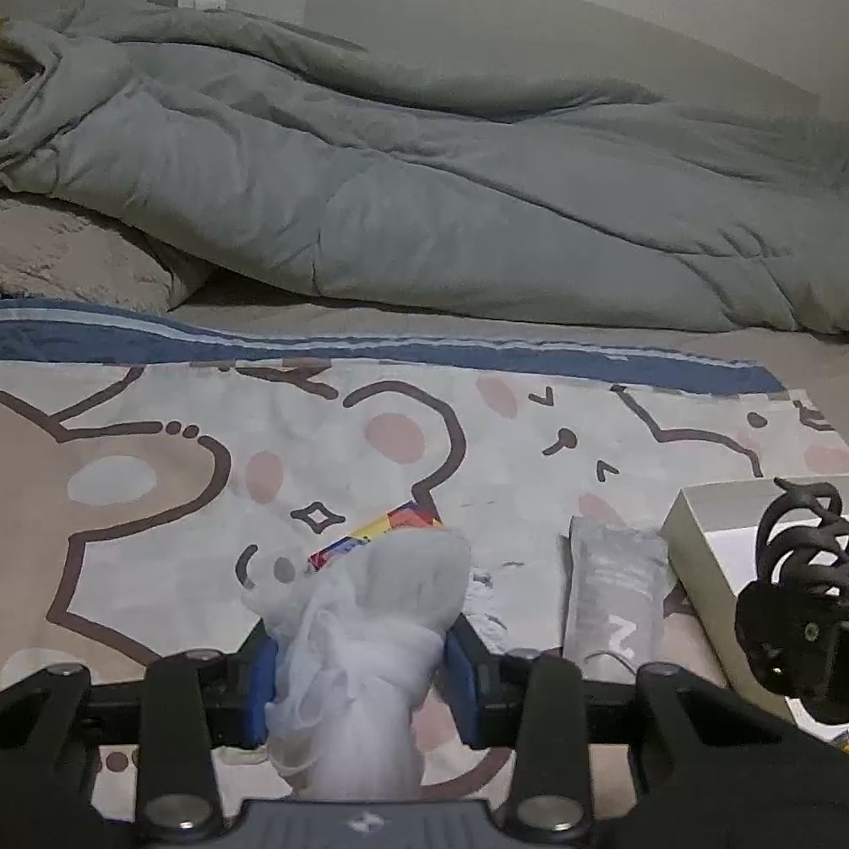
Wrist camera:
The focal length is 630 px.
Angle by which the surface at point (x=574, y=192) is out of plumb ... 62°
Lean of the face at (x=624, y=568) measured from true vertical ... 82°
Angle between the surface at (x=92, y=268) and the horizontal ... 43°
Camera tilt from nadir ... 50°
